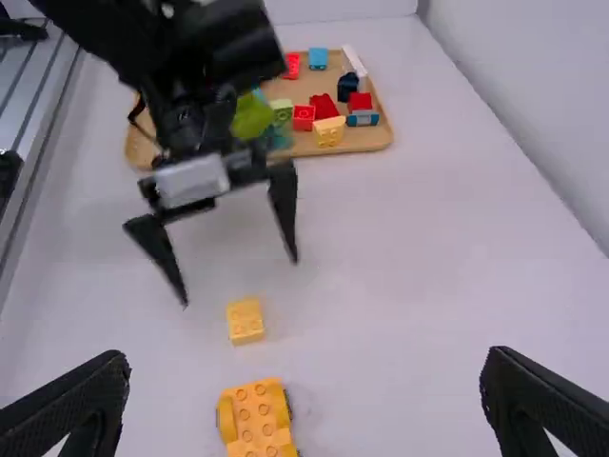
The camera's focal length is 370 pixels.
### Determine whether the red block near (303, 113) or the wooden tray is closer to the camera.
red block

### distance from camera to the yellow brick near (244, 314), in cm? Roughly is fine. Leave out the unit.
36

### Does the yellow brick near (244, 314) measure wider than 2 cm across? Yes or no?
yes

